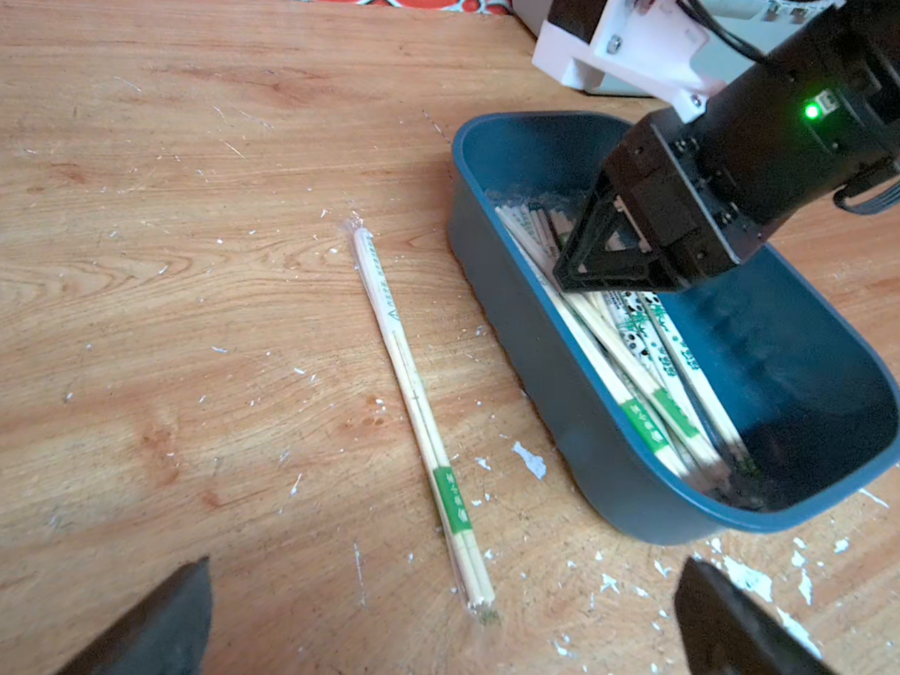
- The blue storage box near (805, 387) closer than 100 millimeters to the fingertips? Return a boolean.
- false
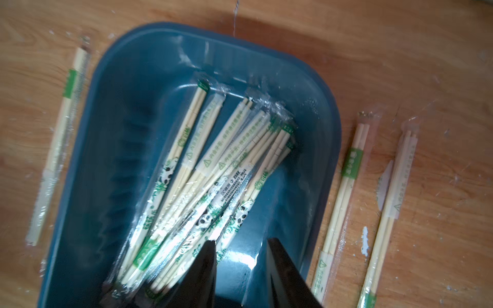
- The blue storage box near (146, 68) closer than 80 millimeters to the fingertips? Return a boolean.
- false
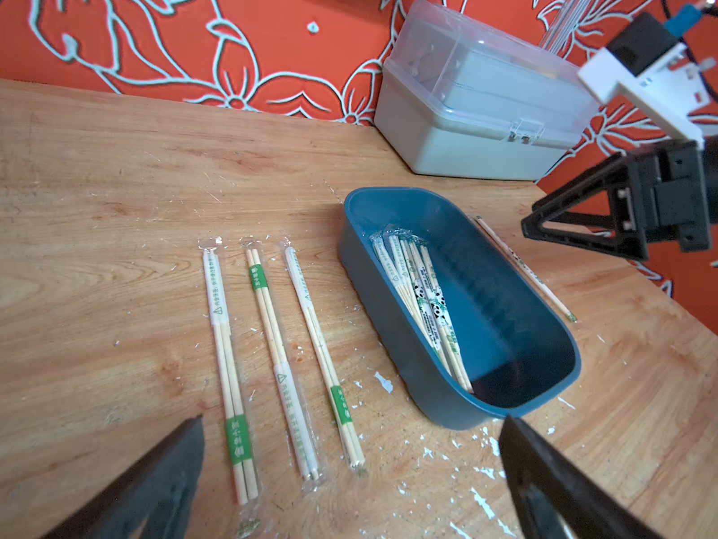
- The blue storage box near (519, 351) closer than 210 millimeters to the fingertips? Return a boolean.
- false
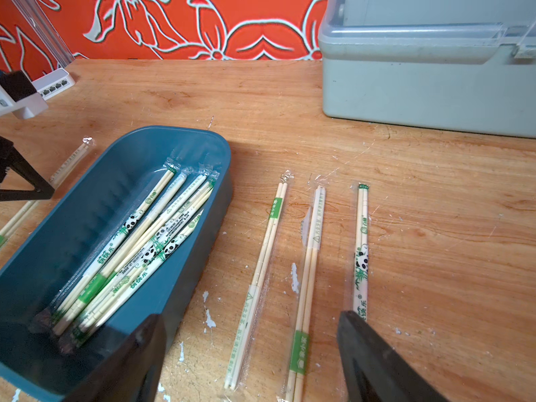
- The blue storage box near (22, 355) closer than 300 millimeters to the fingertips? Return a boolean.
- true
